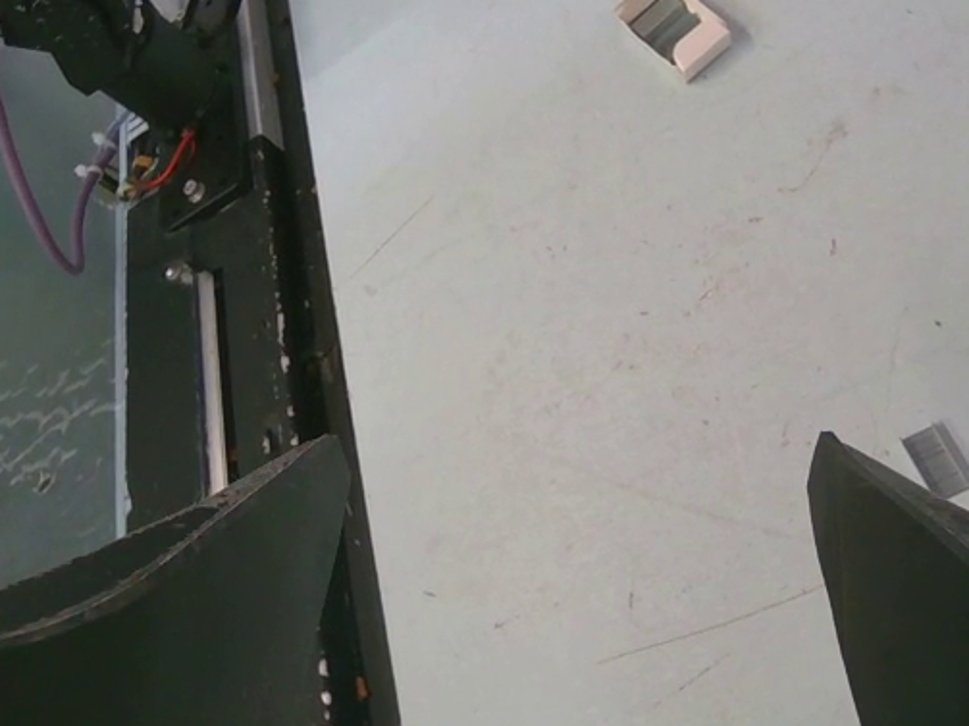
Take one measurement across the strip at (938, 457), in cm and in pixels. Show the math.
Real span: about 2.5 cm
Endpoints: (922, 429), (959, 493)
Span in pixels = sqrt((959 - 922)^2 + (493 - 429)^2) = 74 px
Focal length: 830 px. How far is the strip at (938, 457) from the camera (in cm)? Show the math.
Depth = focal length * real span / span in pixels = 830 * 2.5 / 74 = 28.0 cm
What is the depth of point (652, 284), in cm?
37.3
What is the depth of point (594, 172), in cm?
41.0
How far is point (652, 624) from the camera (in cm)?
31.9
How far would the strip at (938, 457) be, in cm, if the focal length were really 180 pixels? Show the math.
Depth = focal length * real span / span in pixels = 180 * 2.5 / 74 = 6.1 cm
